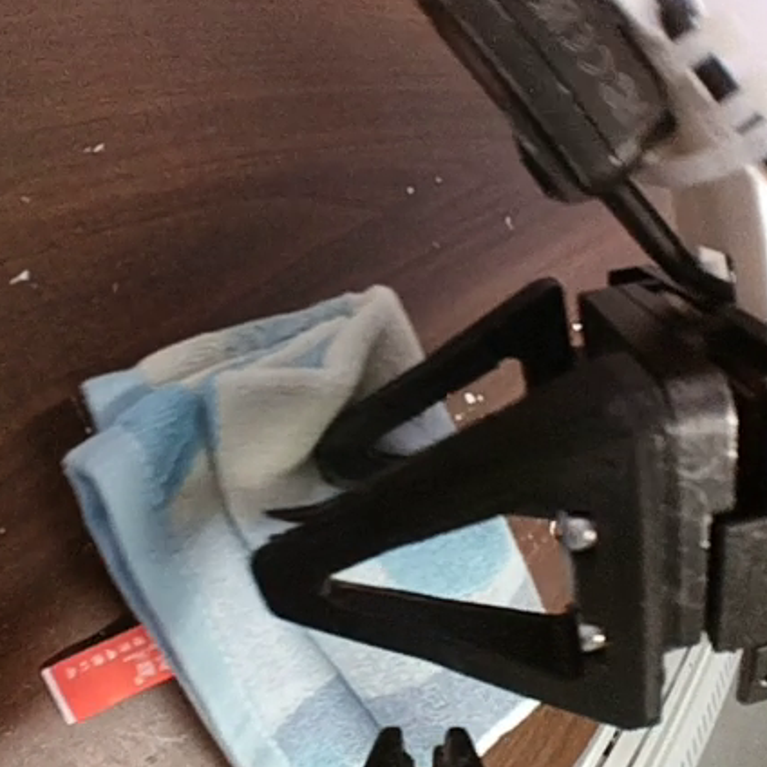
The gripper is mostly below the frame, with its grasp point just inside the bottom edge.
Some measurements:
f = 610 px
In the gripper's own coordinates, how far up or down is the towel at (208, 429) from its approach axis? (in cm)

2.9 up

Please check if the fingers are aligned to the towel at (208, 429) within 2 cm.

Nope.

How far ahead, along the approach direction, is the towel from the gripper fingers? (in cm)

6.8

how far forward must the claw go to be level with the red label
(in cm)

3.8

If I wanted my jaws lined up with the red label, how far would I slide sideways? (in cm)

7.8 left

